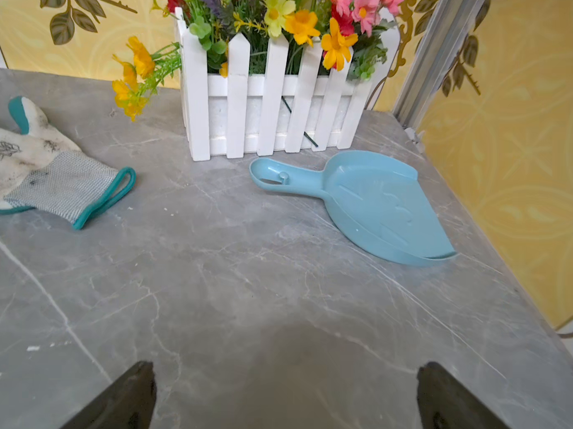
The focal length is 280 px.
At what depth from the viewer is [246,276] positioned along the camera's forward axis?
0.222 meters

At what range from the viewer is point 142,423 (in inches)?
3.46

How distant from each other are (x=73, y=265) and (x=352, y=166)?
0.275 m

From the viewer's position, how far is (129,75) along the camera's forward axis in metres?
0.238

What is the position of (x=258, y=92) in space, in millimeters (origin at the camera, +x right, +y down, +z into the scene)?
(-28, -115, 281)

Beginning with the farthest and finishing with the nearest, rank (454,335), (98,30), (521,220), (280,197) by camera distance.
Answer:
(98,30), (521,220), (280,197), (454,335)

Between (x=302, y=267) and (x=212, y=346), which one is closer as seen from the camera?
(x=212, y=346)

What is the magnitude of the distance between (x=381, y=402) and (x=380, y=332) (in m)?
0.045

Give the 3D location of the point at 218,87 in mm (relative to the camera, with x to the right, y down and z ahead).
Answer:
(-64, -111, 263)

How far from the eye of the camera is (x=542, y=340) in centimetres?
23.5

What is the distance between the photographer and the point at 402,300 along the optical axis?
235 millimetres

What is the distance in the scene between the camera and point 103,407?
72 mm

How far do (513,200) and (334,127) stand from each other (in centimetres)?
22.8

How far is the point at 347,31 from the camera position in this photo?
0.251m

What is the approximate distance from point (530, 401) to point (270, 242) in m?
0.216

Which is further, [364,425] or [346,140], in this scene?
[346,140]

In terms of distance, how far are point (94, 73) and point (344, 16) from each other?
1.229ft

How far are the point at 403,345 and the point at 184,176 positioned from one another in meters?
0.241

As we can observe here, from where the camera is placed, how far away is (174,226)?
0.789ft

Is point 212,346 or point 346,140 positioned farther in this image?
point 346,140

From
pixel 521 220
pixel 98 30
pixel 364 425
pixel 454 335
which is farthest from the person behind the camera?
pixel 98 30

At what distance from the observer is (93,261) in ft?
0.674

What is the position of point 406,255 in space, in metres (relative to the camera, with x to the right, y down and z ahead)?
(0.105, 0.033, 0.247)
